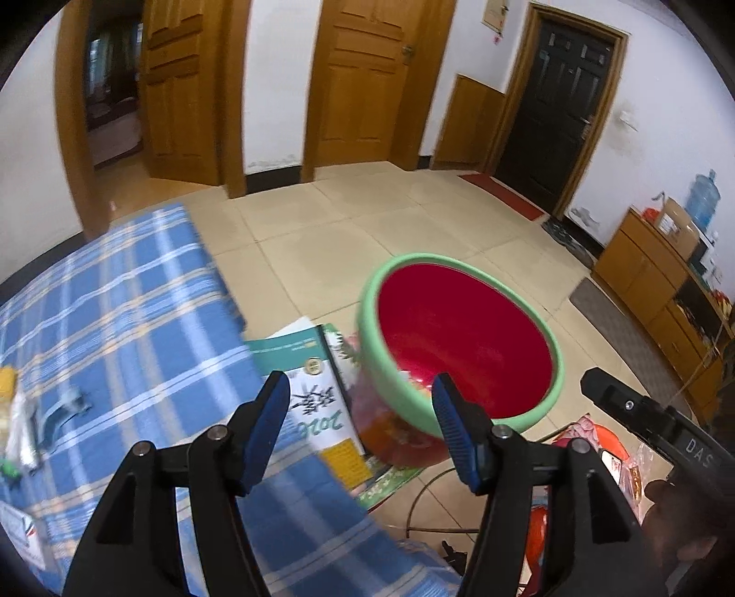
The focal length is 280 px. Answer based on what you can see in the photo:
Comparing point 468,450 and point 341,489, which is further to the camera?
point 341,489

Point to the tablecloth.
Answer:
(115, 312)

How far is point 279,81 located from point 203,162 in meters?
0.698

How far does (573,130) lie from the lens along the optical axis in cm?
156.6

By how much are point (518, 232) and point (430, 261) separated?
1.675 meters

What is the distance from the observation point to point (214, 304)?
0.721 ft

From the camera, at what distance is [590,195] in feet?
5.351

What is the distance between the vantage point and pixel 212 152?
4.309ft

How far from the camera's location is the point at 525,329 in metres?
0.337

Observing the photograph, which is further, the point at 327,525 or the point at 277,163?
the point at 277,163

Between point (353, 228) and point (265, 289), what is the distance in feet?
1.834

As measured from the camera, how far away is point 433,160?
2.107 meters

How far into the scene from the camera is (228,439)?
6.8cm

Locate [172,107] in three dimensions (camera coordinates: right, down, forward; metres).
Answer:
(-1.183, -1.217, 1.116)

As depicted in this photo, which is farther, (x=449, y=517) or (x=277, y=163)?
(x=277, y=163)

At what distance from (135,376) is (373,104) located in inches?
82.84

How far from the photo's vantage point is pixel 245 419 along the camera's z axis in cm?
8.0

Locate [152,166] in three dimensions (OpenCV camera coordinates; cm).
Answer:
(-157.2, -102.2, 147.1)
